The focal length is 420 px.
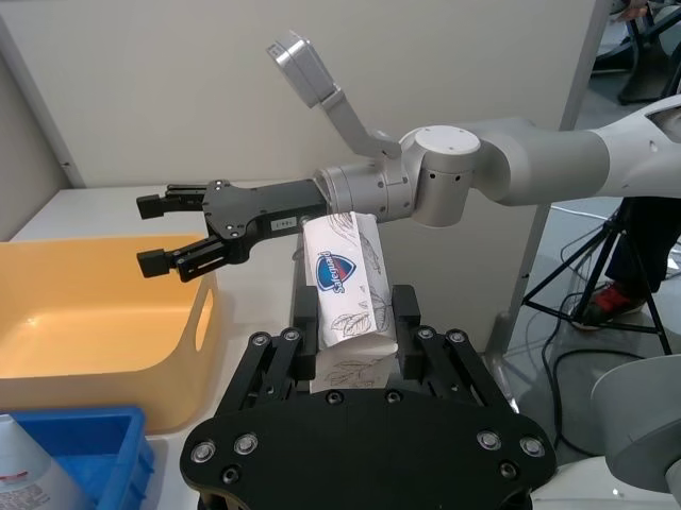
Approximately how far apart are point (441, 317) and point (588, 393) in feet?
1.83

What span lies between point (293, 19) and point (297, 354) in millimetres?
699

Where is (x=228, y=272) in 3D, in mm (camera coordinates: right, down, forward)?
(-172, 26, 649)

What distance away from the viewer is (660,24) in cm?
315.0

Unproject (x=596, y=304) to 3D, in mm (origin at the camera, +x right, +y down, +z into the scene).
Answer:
(915, 173, 1478)

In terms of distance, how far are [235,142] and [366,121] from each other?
26.5 cm

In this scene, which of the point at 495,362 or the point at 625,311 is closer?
the point at 495,362

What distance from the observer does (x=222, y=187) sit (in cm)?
35.7

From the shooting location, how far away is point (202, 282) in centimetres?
44.9

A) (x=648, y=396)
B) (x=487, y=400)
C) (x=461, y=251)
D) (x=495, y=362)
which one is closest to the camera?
(x=487, y=400)

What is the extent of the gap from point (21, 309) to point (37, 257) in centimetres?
8.5

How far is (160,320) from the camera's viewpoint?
21.87 inches

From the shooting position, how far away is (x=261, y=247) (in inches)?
27.68

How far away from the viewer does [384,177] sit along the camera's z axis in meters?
0.36

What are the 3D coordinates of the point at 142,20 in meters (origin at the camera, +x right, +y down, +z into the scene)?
(-0.329, -0.393, 0.690)

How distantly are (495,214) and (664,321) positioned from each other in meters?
1.06

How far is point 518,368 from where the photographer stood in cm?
137.2

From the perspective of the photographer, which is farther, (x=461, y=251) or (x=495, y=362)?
(x=495, y=362)

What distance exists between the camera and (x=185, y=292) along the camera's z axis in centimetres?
55.6

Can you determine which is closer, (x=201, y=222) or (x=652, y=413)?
(x=652, y=413)

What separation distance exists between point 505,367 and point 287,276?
1022 mm

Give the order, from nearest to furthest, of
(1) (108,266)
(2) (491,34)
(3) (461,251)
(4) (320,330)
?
(4) (320,330), (1) (108,266), (2) (491,34), (3) (461,251)

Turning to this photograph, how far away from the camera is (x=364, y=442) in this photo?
0.10 m
